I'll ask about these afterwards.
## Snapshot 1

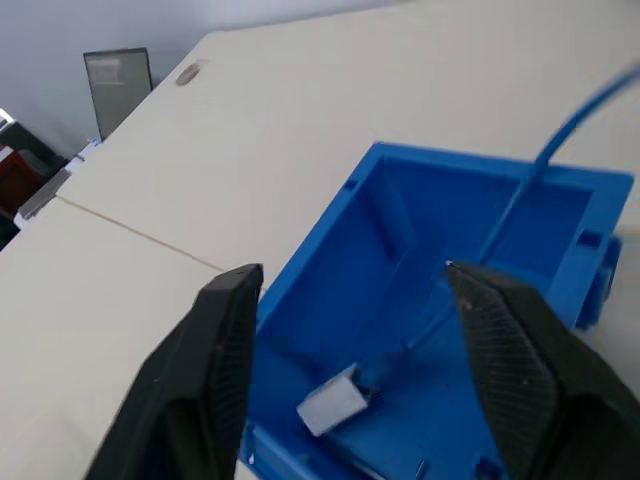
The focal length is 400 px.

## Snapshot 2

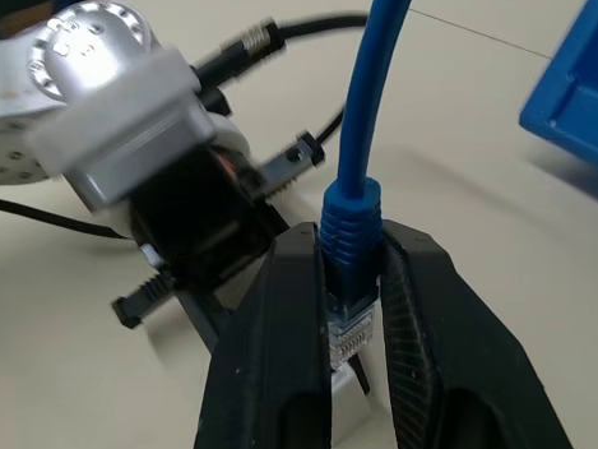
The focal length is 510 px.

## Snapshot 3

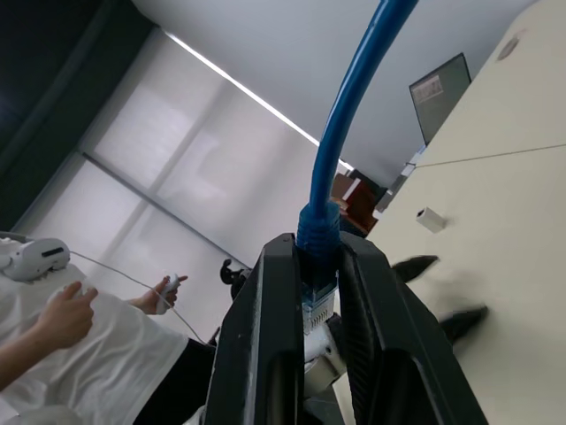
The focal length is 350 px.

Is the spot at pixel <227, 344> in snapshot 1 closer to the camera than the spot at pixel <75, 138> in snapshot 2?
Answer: Yes.
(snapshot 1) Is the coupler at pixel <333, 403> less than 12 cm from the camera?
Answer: No.
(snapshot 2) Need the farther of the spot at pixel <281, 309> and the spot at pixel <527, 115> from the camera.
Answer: The spot at pixel <527, 115>.
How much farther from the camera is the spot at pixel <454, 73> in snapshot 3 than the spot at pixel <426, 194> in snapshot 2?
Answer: 64.4 cm.
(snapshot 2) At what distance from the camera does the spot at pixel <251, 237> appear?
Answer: 19.1 cm.
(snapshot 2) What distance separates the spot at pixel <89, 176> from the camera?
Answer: 13.7 cm.
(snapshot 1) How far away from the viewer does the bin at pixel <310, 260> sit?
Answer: 20.8 cm.
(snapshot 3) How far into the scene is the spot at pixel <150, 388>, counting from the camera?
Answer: 85.6 cm.
